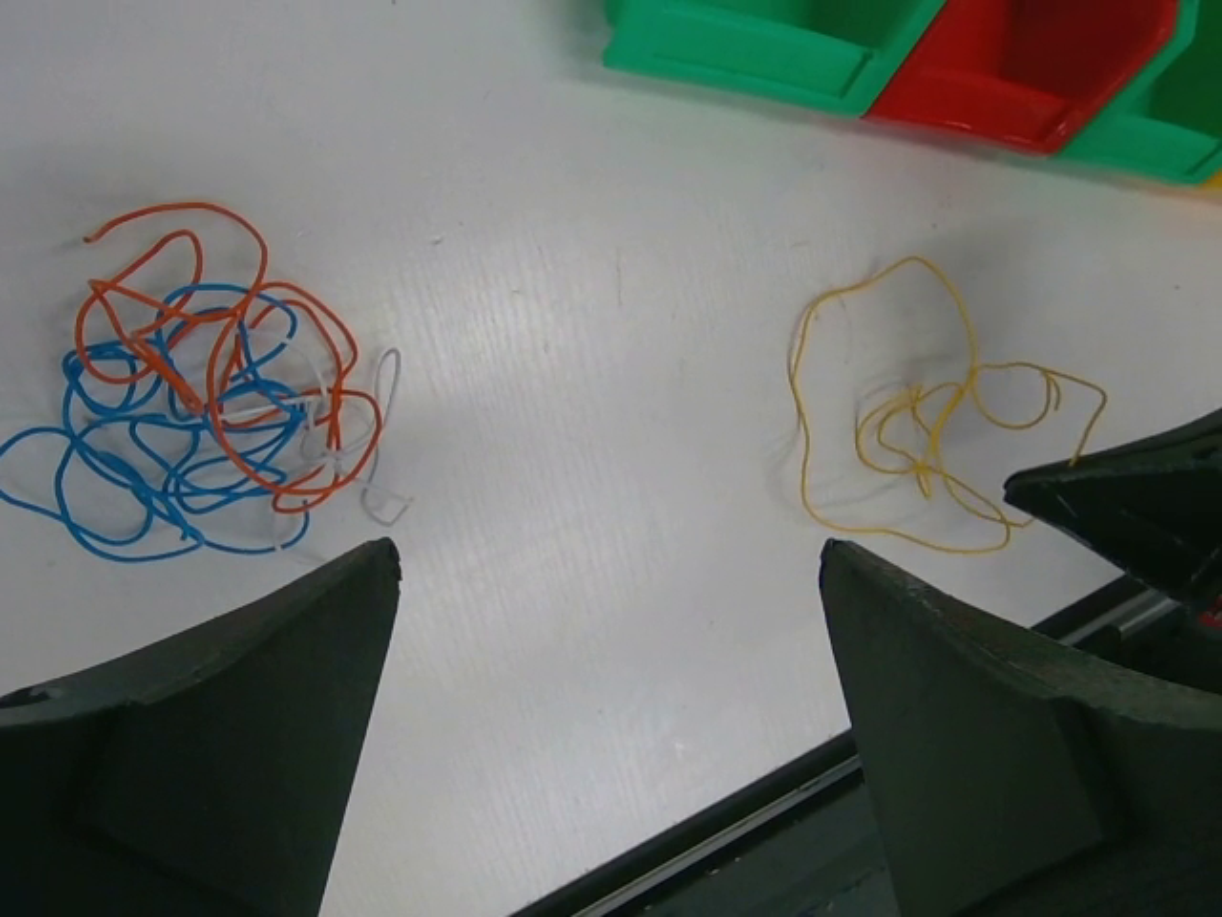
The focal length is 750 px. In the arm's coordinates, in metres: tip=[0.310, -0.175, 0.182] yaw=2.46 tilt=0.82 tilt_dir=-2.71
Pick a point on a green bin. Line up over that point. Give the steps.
Green bin: pixel (825, 56)
Spot straight below the gripper: (435, 449)
Offset right in the image: about 0.149 m
Offset up in the image: about 0.152 m
Image right, in the arm's axes = (cos(yaw), sin(yaw)) = (cos(2.46), sin(2.46)) = (-0.777, 0.630)
Image up, in the arm's axes = (-sin(yaw), cos(yaw)) = (-0.630, -0.777)
Move = offset right * image right + offset up * image up = 0.149 * (-0.777, 0.630) + 0.152 * (-0.630, -0.777) = (-0.212, -0.024) m
Goal = tip + move = (0.310, -0.175) + (-0.212, -0.024) = (0.098, -0.199) m
Distance to move = sqrt((-0.212)^2 + (-0.024)^2) = 0.213 m
Lined up to begin with (within 0.02 m)? 0.213 >= 0.02, so no
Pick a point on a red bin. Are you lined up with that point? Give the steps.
Red bin: pixel (995, 81)
Spot straight below the gripper: (435, 449)
Offset right in the image: about 0.240 m
Offset up in the image: about 0.153 m
Image right, in the arm's axes = (cos(yaw), sin(yaw)) = (cos(2.46), sin(2.46)) = (-0.777, 0.630)
Image up, in the arm's axes = (-sin(yaw), cos(yaw)) = (-0.630, -0.777)
Move = offset right * image right + offset up * image up = 0.240 * (-0.777, 0.630) + 0.153 * (-0.630, -0.777) = (-0.283, 0.032) m
Goal = tip + move = (0.310, -0.175) + (-0.283, 0.032) = (0.027, -0.143) m
Distance to move = sqrt((-0.283)^2 + 0.032^2) = 0.285 m
Lined up (within 0.02 m)? 0.285 >= 0.02, so no
